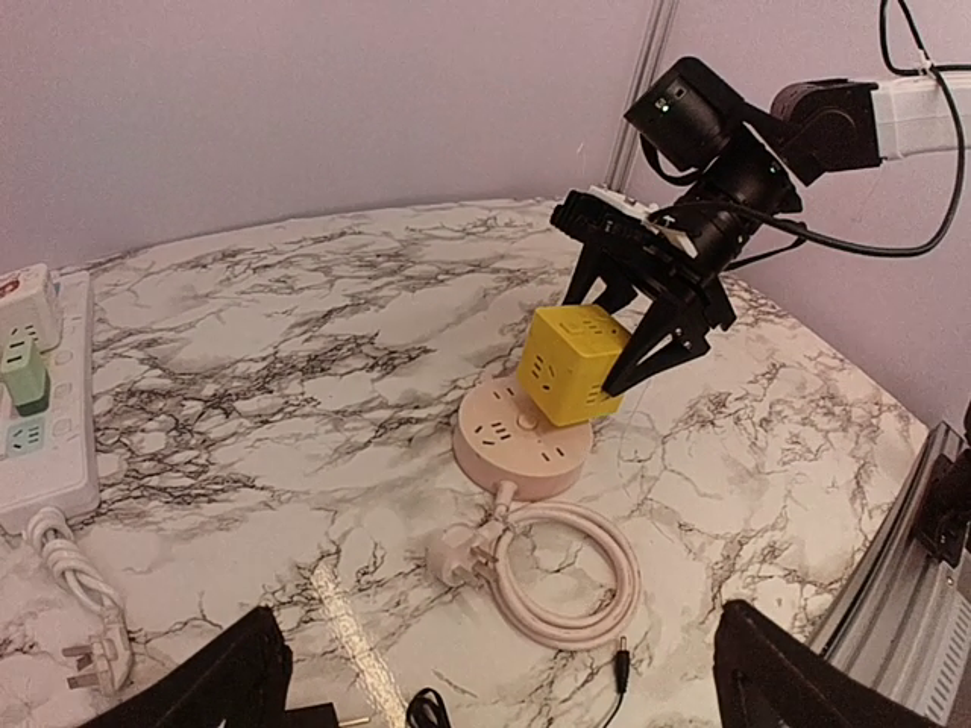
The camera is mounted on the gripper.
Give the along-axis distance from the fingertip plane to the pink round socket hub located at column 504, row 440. 23.8 cm
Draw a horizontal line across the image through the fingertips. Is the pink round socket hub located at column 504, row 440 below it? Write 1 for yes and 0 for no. 0
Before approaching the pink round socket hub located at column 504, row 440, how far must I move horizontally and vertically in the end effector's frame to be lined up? 0.5 cm right; 10.1 cm down
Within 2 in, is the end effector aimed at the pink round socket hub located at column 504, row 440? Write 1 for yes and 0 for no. 0
